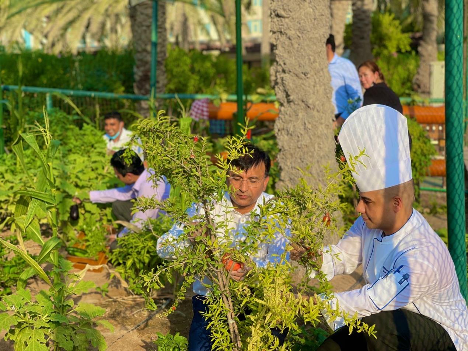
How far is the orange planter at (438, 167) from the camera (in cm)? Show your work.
Edge pixels: (428, 168), (445, 168)
Physical size ≈ 21.3 cm
Size in the image = 445 − 428 = 17 px
Focal length ≈ 600 px
Depth = focal length × physical size ÷ size in the image = 600 × 21.3 ÷ 17 = 751.8 cm
